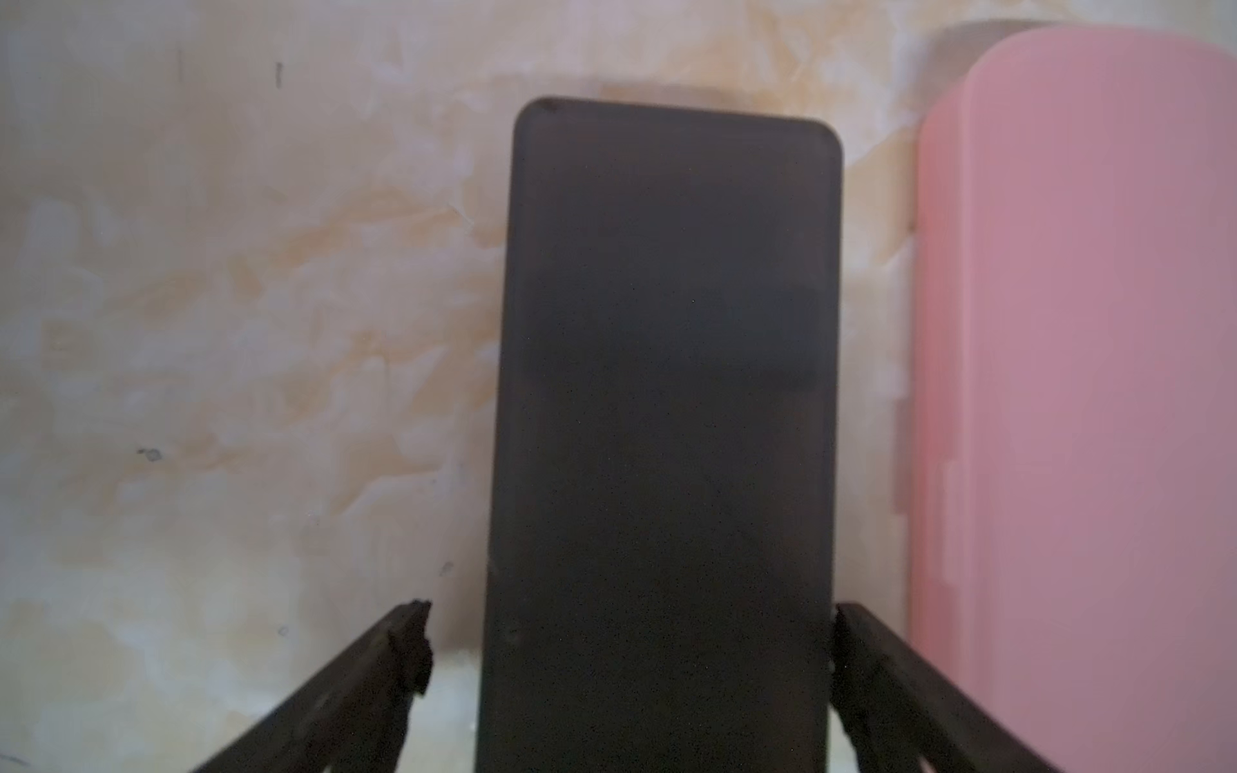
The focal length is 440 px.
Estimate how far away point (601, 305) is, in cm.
8.5
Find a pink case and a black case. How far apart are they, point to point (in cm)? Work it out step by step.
Pink case: at (1076, 516), depth ~ 9.5 cm
Black case: at (659, 600), depth ~ 8.3 cm
Gap across the image ~ 9.3 cm
Depth gap = 9.5 - 8.3 = 1.2 cm
Distance = sqrt(gap across the image**2 + depth gap**2) = sqrt(9.3**2 + 1.2**2) = 9.4 cm
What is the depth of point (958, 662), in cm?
9.6
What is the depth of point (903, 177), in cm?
11.4
